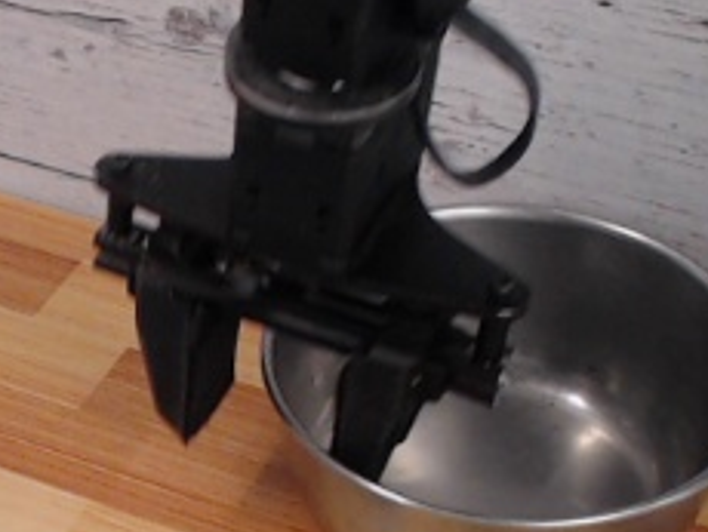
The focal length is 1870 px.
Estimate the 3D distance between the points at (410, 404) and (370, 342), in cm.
1.7
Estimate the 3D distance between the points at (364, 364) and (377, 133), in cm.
5.3
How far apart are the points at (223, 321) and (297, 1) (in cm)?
10.7
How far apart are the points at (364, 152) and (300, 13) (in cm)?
3.4
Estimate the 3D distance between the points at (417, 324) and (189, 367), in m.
0.060
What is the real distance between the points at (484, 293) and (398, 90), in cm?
5.1
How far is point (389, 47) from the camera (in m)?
0.371
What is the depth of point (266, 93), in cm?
37.3
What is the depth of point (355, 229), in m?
0.399
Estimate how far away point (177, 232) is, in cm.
43.1
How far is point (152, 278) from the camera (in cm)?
42.9
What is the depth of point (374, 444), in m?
0.430
